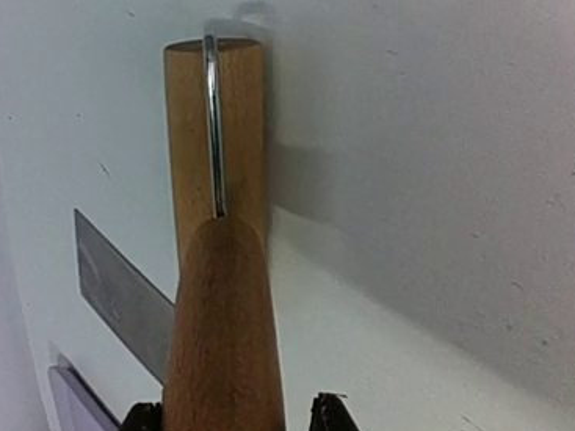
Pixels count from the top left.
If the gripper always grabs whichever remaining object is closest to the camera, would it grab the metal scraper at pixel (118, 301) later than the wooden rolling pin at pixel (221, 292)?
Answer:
yes
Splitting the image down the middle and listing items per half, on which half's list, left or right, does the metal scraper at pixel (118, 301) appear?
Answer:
left
